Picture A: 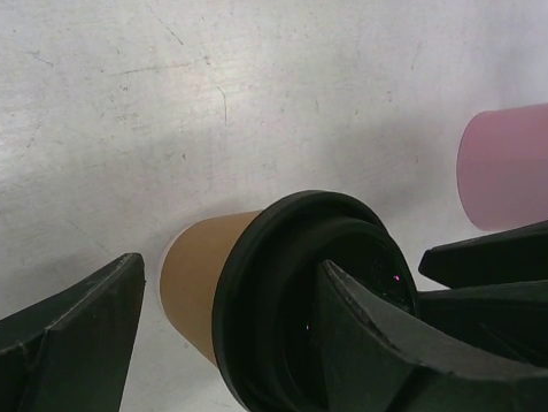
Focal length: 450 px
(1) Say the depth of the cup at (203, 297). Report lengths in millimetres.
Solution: 167 millimeters
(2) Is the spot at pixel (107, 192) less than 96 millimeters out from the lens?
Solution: no
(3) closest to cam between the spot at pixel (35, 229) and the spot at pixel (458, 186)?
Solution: the spot at pixel (35, 229)
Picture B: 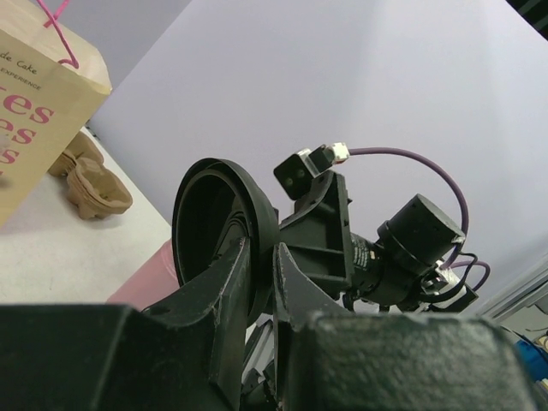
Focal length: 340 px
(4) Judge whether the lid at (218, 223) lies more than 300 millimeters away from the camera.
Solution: no
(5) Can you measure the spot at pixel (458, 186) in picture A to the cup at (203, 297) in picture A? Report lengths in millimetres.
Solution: 286 millimeters
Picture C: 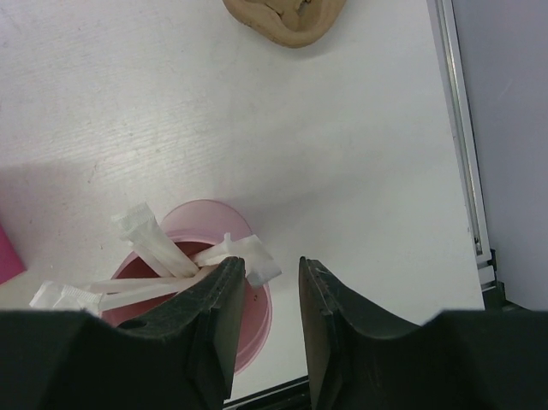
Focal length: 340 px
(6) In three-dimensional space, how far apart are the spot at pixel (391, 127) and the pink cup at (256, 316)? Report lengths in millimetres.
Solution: 253 millimeters
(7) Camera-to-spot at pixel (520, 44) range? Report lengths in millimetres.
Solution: 326 millimeters
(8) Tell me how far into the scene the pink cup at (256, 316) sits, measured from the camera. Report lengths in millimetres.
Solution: 243 millimeters
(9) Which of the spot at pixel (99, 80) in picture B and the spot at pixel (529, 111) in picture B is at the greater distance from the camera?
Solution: the spot at pixel (529, 111) in picture B
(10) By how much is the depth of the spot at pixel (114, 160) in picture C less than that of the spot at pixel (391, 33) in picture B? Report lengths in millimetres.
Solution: 433 millimeters
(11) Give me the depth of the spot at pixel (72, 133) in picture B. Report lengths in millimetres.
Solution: 399 millimeters
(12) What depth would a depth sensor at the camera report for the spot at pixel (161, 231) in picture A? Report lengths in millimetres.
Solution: 227 millimeters
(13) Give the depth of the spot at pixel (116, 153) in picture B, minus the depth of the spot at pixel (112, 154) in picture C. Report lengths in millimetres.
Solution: 599 millimeters
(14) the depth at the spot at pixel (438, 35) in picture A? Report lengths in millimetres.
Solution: 363 millimeters
